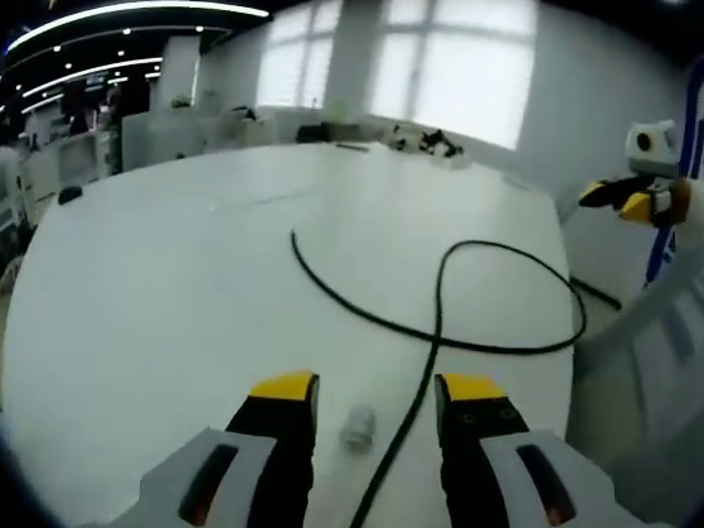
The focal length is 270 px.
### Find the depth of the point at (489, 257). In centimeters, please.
43.2 centimeters

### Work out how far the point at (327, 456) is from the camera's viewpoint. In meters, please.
0.148 meters

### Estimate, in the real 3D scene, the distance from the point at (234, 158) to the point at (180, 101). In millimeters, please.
2787 millimeters

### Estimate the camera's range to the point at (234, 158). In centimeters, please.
84.5 centimeters

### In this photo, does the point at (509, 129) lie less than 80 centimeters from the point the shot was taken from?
no

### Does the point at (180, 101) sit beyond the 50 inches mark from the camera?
yes

